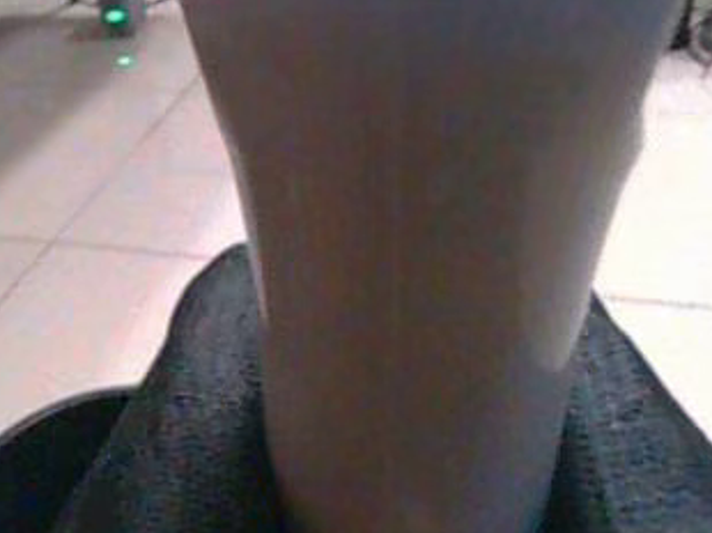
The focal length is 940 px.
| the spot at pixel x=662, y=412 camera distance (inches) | 2.7 |
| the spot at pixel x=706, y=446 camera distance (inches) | 2.7 |
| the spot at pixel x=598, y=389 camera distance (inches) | 2.7 |
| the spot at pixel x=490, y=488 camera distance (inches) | 2.3 |
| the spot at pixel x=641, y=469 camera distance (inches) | 2.5 |
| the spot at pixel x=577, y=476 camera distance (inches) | 2.5 |
